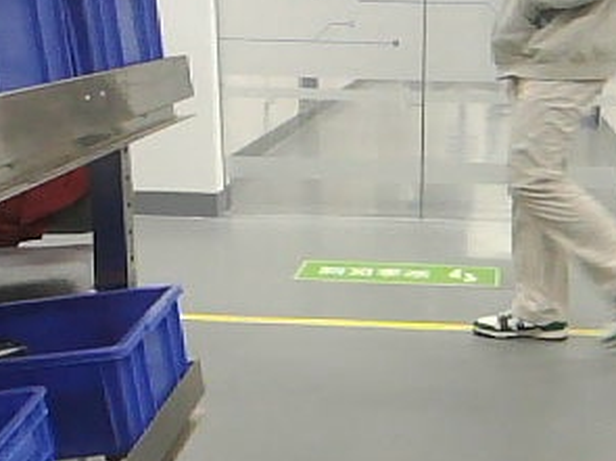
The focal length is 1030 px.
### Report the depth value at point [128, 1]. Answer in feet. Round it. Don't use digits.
five feet

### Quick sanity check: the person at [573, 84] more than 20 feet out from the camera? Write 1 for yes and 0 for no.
0

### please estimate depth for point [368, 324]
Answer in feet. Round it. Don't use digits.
ten feet

